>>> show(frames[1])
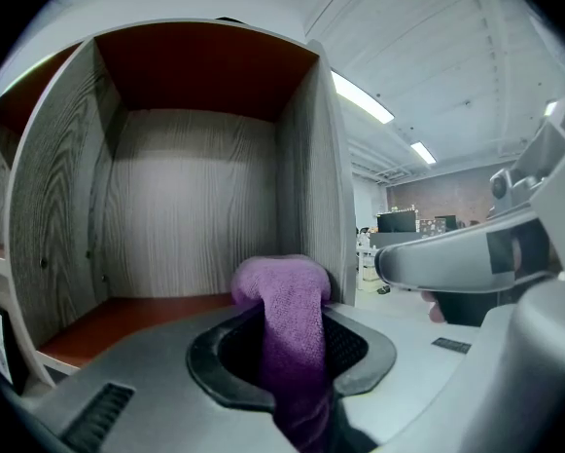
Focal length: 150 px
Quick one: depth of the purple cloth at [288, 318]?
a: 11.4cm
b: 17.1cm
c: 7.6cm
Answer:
c: 7.6cm
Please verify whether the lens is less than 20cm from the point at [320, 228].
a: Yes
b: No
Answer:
a: Yes
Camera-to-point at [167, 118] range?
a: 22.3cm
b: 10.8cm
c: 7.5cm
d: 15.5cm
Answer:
d: 15.5cm
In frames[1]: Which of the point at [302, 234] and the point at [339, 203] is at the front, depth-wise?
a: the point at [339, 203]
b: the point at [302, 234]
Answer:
a: the point at [339, 203]
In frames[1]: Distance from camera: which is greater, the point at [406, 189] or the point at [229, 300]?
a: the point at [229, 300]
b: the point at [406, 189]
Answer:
b: the point at [406, 189]
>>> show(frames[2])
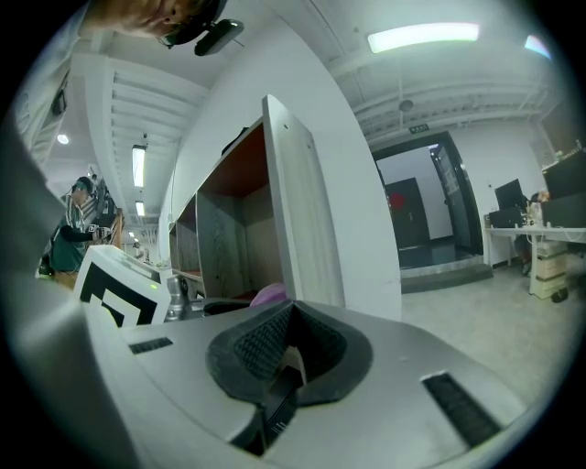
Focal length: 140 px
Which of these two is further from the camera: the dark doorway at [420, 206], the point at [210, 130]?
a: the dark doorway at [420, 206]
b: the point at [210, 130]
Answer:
a: the dark doorway at [420, 206]
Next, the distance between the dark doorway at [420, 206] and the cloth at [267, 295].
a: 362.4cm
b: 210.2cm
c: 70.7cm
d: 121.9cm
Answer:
a: 362.4cm
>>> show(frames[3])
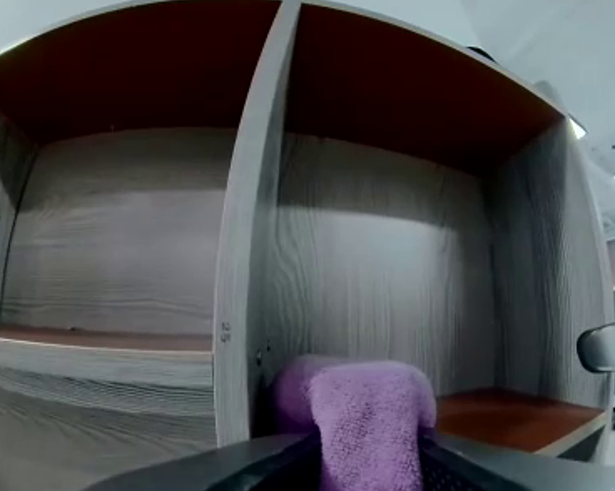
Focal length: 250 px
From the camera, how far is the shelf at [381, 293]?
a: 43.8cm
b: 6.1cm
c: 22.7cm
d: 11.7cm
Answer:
c: 22.7cm
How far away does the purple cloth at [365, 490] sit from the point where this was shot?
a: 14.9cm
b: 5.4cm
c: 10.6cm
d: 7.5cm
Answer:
b: 5.4cm
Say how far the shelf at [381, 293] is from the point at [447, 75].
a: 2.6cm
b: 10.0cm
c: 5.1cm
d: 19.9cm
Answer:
d: 19.9cm
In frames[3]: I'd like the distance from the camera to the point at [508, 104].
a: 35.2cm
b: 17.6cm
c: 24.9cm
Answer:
b: 17.6cm
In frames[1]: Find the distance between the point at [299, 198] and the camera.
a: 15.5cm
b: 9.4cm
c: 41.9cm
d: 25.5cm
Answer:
a: 15.5cm
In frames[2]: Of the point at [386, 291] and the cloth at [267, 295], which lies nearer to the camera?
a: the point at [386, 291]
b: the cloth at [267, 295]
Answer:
b: the cloth at [267, 295]
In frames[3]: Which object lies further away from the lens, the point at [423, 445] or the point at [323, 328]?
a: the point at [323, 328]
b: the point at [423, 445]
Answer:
a: the point at [323, 328]
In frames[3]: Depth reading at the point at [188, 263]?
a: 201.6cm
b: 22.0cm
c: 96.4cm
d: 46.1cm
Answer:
b: 22.0cm
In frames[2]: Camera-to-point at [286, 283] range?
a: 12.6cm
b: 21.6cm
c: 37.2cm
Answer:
a: 12.6cm
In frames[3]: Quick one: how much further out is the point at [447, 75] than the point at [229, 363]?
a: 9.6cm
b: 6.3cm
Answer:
a: 9.6cm
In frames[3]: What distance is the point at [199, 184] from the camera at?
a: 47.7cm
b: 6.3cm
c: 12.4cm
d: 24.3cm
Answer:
d: 24.3cm
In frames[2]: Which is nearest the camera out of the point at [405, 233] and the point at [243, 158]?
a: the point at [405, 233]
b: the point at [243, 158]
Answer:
b: the point at [243, 158]
